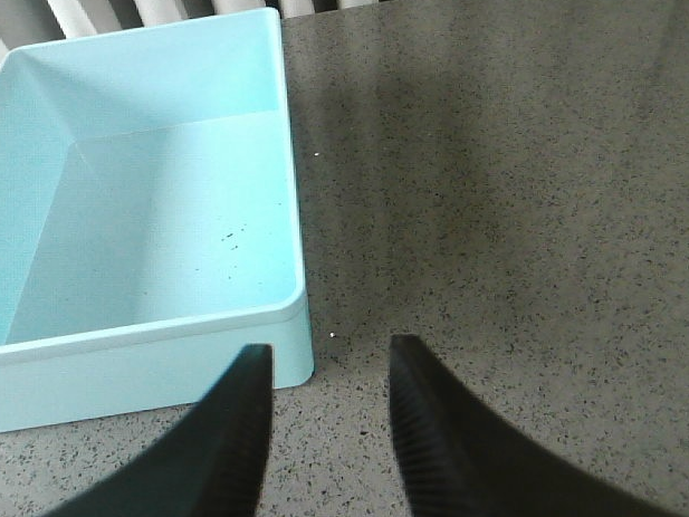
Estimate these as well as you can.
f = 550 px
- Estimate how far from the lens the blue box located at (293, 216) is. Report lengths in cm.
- 30.5 centimetres.
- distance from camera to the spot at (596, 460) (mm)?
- It's roughly 308 millimetres from the lens.
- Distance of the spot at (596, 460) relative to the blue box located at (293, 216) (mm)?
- approx 214 millimetres
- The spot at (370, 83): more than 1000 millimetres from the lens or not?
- no
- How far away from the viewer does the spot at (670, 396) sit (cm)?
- 32.5 centimetres.
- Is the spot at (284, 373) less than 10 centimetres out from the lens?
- no
